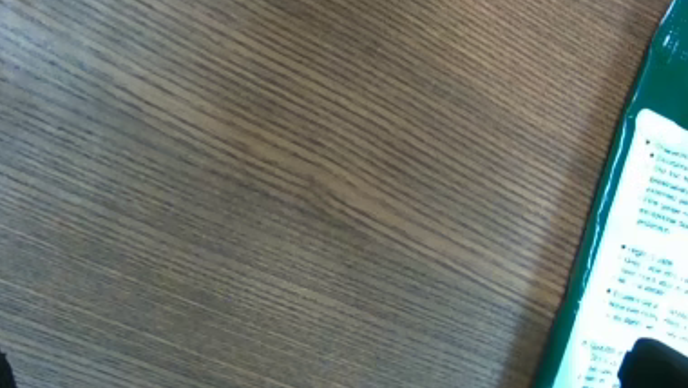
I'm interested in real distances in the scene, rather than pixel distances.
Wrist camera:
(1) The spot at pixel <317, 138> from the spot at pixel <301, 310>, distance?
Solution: about 0.056 meters
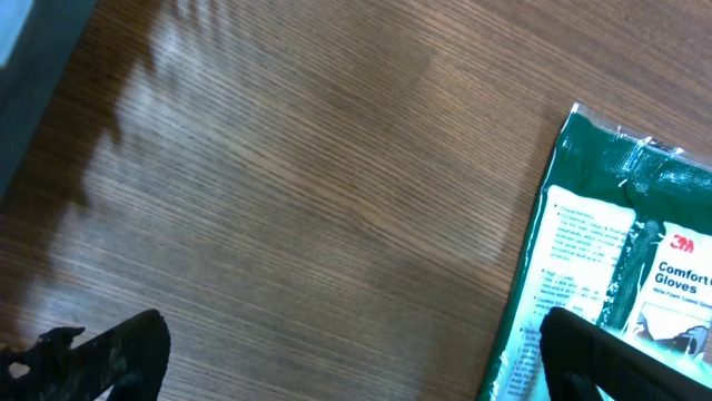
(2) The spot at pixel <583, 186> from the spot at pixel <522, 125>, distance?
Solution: about 0.049 meters
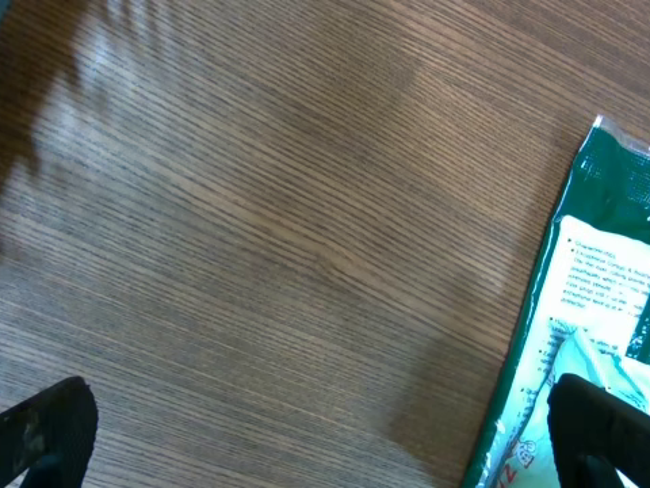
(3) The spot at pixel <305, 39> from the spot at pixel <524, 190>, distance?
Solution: about 0.118 meters
